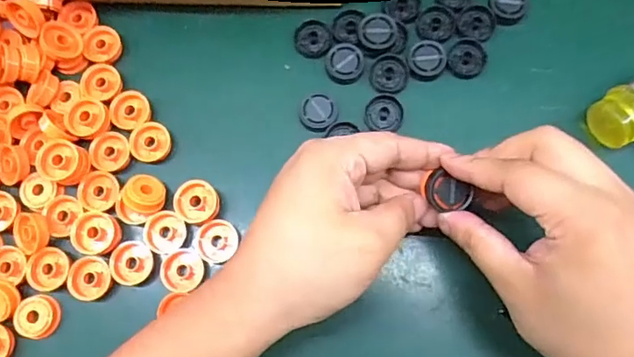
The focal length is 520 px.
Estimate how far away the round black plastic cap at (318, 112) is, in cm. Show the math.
Endpoints: (299, 112), (338, 112)
Real span ≈ 2.5 cm
Span in pixels = 338 − 299 = 39 px
Depth = focal length × real span ÷ span in pixels = 520 × 2.5 ÷ 39 = 33.3 cm
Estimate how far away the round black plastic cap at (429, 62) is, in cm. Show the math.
Endpoints: (427, 39), (426, 80)
Real span ≈ 2.7 cm
Span in pixels = √((427 − 426)² + (80 − 39)²) = 41 px
Depth = focal length × real span ÷ span in pixels = 520 × 2.7 ÷ 41 = 34.2 cm
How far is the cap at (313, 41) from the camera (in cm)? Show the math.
Endpoints: (293, 39), (332, 39)
Real span ≈ 2.6 cm
Span in pixels = 332 − 293 = 39 px
Depth = focal length × real span ÷ span in pixels = 520 × 2.6 ÷ 39 = 34.7 cm
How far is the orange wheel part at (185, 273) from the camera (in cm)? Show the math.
Endpoints: (159, 270), (205, 270)
Real span ≈ 2.8 cm
Span in pixels = 205 − 159 = 46 px
Depth = focal length × real span ÷ span in pixels = 520 × 2.8 ÷ 46 = 31.7 cm
